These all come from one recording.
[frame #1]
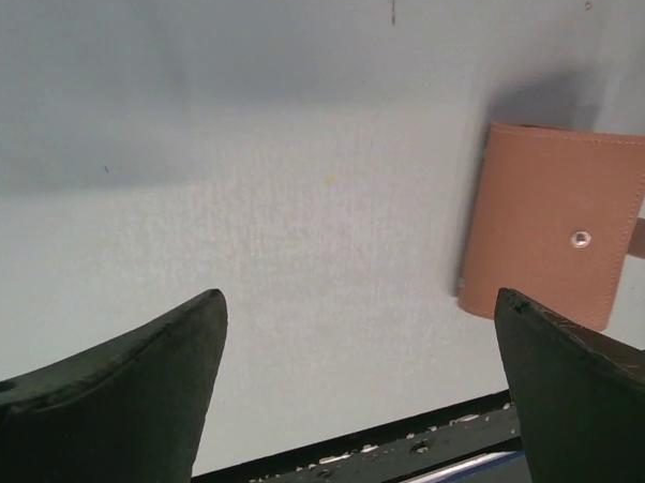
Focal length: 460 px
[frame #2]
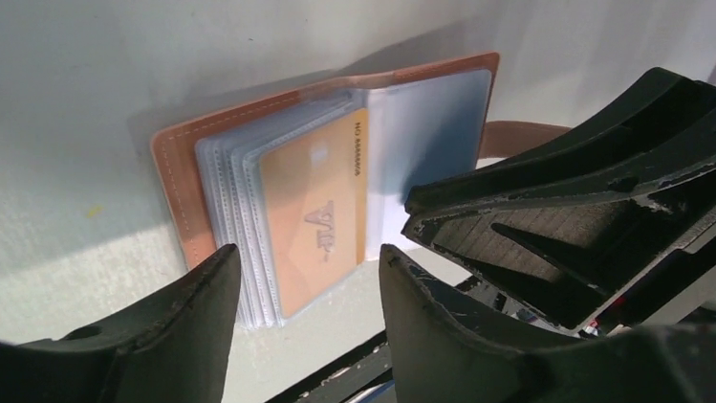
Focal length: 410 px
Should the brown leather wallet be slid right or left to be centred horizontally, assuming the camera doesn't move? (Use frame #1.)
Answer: Left
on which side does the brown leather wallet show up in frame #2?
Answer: Right
